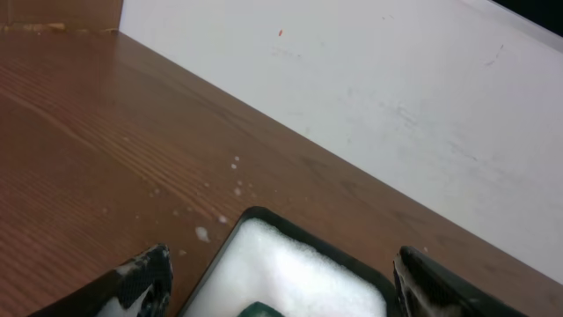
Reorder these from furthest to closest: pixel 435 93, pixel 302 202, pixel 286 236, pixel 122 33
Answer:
pixel 122 33, pixel 435 93, pixel 302 202, pixel 286 236

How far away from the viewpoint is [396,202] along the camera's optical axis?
0.570m

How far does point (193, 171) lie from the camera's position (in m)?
0.376

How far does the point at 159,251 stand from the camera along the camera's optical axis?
86 mm

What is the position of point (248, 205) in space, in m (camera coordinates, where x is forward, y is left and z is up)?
(0.370, 0.046, -0.060)

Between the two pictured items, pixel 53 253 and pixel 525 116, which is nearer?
pixel 53 253

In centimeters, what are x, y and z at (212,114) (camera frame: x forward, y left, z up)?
(51.8, 13.0, 8.0)

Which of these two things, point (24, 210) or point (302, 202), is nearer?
point (24, 210)

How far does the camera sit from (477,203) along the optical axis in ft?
1.903

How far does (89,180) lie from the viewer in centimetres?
29.2

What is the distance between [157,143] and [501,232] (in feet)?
2.234

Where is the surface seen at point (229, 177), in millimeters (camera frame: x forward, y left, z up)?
(399, 76, -25)

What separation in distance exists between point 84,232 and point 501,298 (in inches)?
23.53

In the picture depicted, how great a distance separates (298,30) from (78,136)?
40.2 cm

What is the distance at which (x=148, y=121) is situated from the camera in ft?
1.370

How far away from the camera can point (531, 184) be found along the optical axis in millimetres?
539

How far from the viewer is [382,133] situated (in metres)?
0.573

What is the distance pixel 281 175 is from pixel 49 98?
1.082 feet

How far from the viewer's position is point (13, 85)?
351 mm

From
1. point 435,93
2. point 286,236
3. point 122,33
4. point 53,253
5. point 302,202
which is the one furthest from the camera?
point 122,33

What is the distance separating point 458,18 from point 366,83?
0.577 ft

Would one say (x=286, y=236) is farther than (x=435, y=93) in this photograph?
No

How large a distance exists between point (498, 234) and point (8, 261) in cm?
76.3
